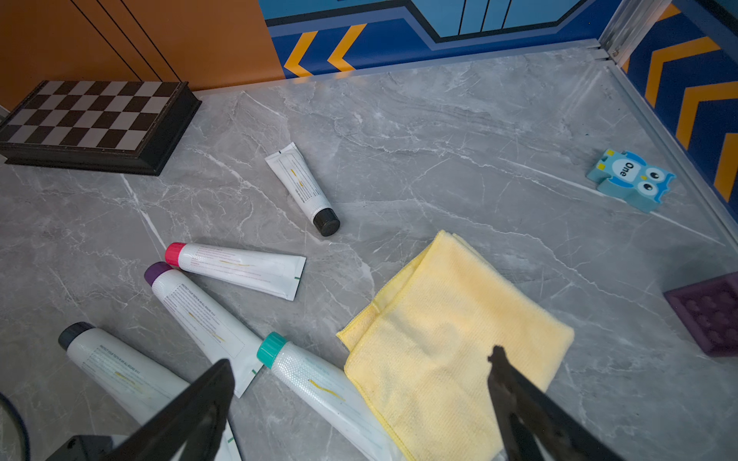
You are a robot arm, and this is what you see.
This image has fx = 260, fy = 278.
**Question:** If a detector's box for the purple-capped tube at (200, 315) landed squarely on the teal-capped tube at (319, 383), is the box displaced to the left or right of where it belongs?
**Answer:** right

**Question:** If the purple-capped tube at (200, 315) is towed to the right on screen, is it being pulled toward the teal-capped tube at (319, 383)?
**Answer:** yes

